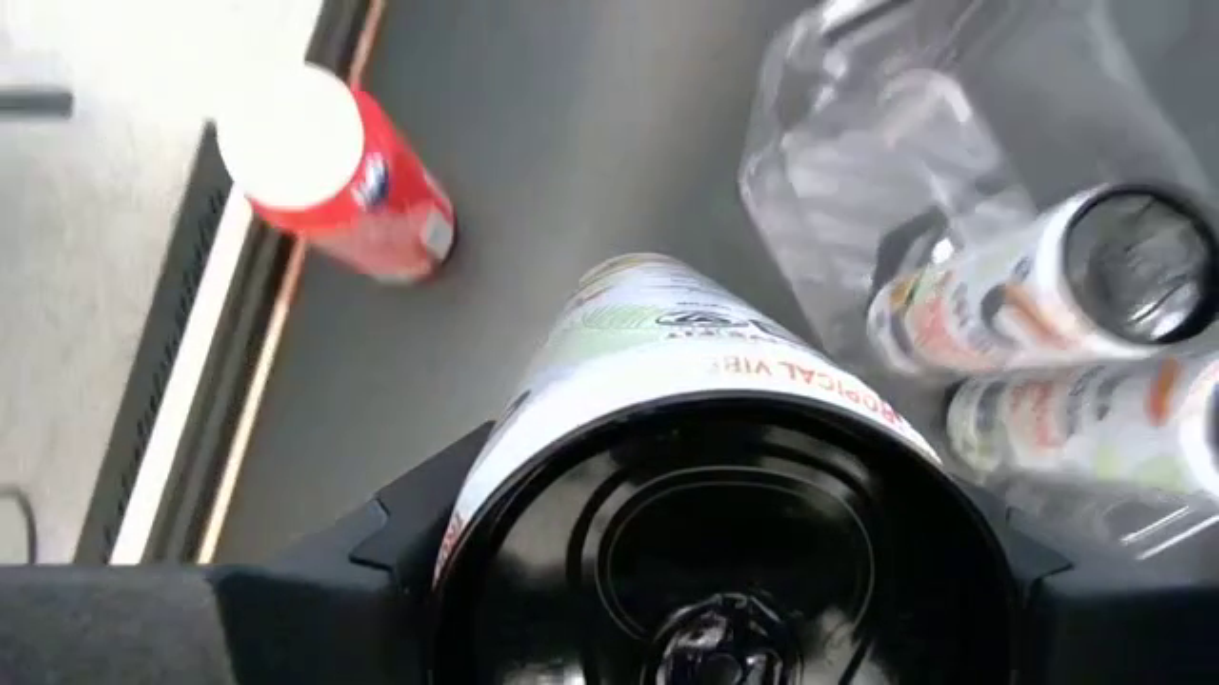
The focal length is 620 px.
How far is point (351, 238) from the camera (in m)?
0.259
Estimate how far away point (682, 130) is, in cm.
36.7
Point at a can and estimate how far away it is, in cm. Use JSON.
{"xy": [332, 177], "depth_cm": 23.2}
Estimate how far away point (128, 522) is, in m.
0.331
